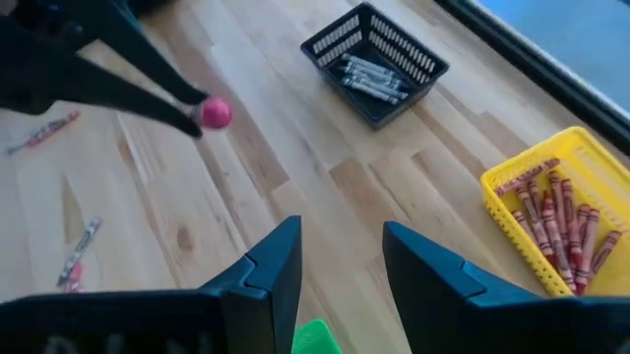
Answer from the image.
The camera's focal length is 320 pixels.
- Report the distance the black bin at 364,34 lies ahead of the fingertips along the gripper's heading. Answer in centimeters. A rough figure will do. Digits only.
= 39
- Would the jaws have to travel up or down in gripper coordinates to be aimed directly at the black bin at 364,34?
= up
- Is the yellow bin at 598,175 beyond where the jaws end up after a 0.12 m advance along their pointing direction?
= Yes.
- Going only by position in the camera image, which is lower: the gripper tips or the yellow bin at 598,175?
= The gripper tips.
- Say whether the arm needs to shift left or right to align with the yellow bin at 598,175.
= right
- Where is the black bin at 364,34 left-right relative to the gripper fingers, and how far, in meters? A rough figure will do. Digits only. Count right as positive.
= 0.05
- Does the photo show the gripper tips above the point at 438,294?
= Yes.
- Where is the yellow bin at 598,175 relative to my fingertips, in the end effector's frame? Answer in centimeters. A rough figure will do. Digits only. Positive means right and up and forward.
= (26, -5, 19)
